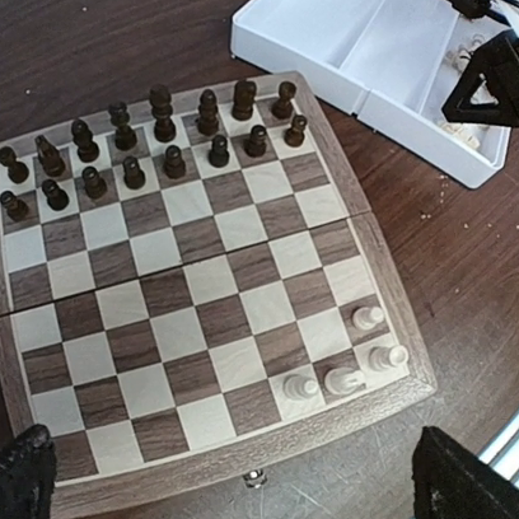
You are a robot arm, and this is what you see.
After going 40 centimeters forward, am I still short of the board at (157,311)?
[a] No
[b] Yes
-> a
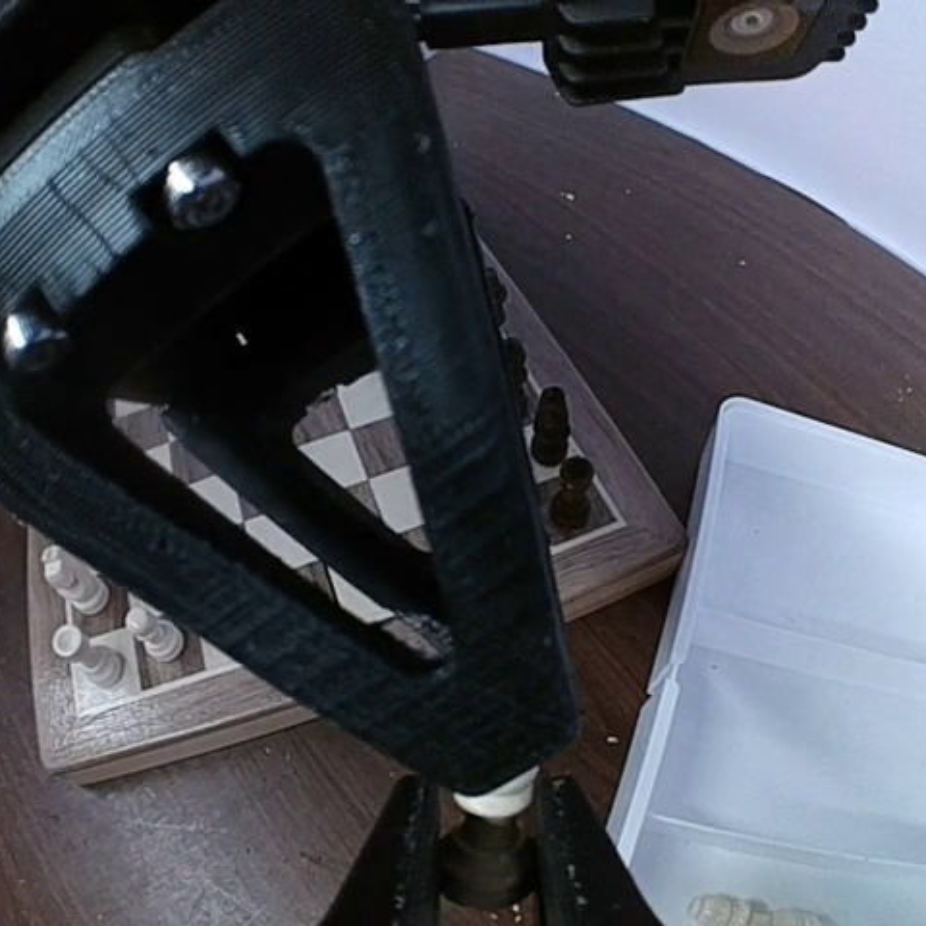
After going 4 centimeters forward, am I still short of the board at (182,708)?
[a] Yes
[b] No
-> a
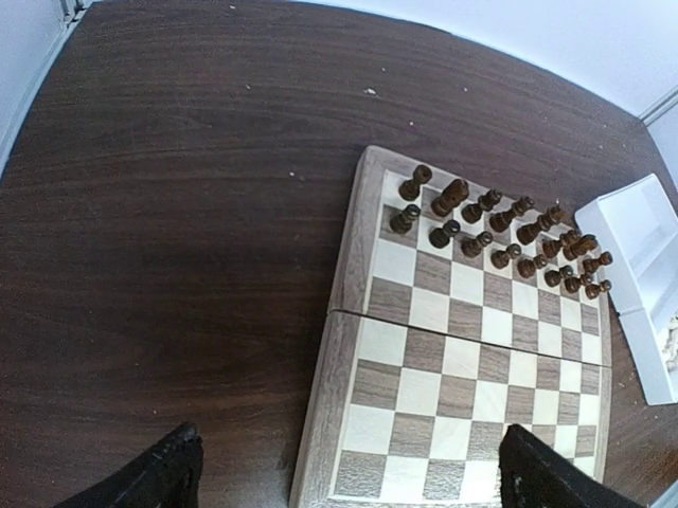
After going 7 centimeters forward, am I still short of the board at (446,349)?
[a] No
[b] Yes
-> b
